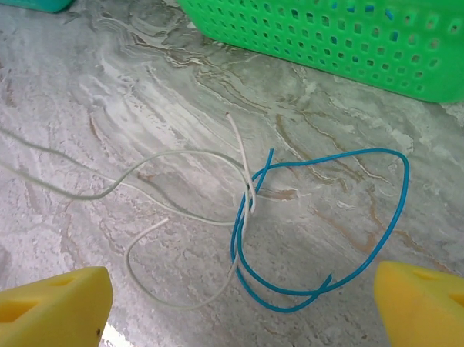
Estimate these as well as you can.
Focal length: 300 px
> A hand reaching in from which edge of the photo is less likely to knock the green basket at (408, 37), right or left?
Left.
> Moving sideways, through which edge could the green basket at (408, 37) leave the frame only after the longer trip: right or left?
Left.
